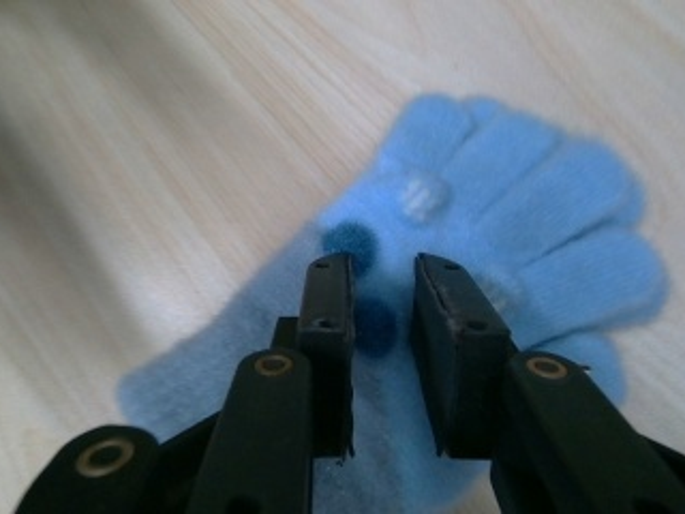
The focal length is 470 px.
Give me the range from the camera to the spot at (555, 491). Around 0.050 meters.
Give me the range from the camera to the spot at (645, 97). Around 0.134 meters.
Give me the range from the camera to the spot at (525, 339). Around 0.094 meters.
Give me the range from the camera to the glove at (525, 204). Around 0.097 meters.
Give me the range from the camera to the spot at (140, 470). Around 0.052 meters.
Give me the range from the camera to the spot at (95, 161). Around 0.155 meters.
